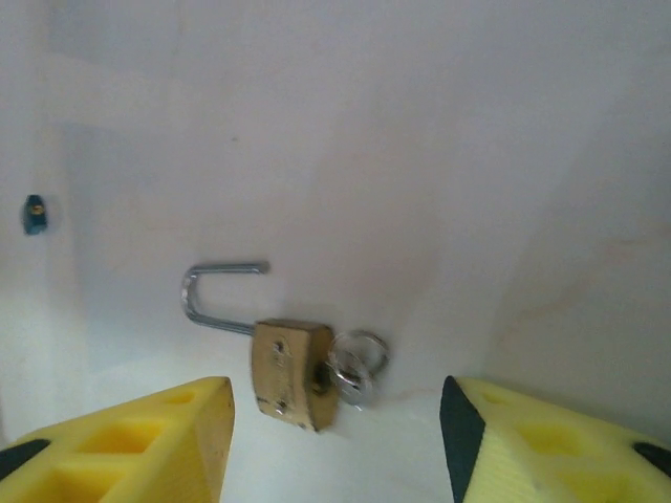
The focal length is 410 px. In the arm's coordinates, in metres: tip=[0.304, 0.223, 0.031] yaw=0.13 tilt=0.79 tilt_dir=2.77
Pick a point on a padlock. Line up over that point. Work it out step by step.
Padlock: at (294, 372)
Spot straight below the gripper: (390, 371)
Error right in the picture ≈ -0.025 m
Error up in the picture ≈ -0.003 m
Picture right, in the arm's axes = (cos(yaw), sin(yaw)) = (cos(0.13), sin(0.13)) = (0.992, 0.130)
Picture up, in the arm's axes = (-sin(yaw), cos(yaw)) = (-0.130, 0.992)
Move = error right · picture right + error up · picture up = -0.025 · (0.992, 0.130) + (-0.003) · (-0.130, 0.992) = (-0.024, -0.006) m
Target = tip + move = (0.304, 0.223) + (-0.024, -0.006) = (0.280, 0.217) m
Length of the move = √((-0.024)² + (-0.006)²) = 0.025 m
Lined up already (within 0.02 m)? 0.025 ≥ 0.02, so no
